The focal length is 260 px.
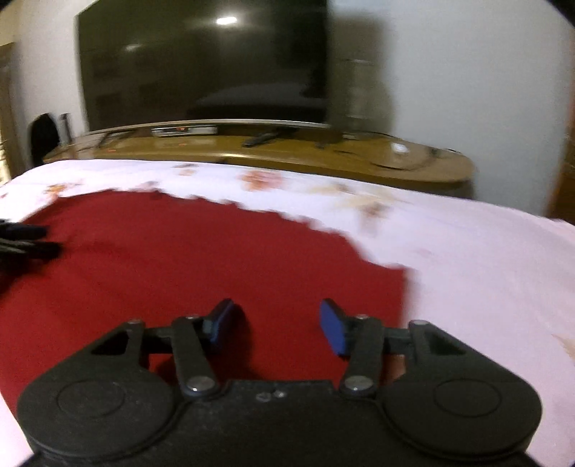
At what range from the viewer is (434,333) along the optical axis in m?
0.080

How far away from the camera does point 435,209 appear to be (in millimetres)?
287

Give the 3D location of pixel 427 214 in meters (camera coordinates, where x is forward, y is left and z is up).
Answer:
(0.277, -0.170, 0.035)

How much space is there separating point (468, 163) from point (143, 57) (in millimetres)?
1232

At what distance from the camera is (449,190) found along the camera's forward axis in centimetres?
65.1

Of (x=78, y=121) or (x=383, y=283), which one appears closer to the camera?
(x=383, y=283)

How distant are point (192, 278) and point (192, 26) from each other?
2.950 feet

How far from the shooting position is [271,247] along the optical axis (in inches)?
7.40

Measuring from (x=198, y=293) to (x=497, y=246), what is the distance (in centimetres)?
30.2

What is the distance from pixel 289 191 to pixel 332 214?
0.071 m

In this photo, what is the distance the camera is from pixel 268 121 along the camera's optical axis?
0.763m

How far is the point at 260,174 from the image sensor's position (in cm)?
36.5

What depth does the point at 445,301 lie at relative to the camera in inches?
7.02

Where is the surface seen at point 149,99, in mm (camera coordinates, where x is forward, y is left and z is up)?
(829, 500, 557)

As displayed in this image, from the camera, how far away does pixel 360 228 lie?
25.8cm

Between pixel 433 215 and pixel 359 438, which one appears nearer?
pixel 359 438

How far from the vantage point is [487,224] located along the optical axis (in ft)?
0.858

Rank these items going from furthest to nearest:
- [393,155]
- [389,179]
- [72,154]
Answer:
[72,154]
[393,155]
[389,179]

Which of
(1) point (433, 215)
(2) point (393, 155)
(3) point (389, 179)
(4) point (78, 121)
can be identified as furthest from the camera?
(4) point (78, 121)

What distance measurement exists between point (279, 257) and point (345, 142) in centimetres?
71.4

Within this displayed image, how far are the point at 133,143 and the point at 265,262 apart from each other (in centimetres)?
106.2

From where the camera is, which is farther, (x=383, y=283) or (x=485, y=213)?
(x=485, y=213)

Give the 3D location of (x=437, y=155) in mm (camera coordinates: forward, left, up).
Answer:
(743, -522, 299)
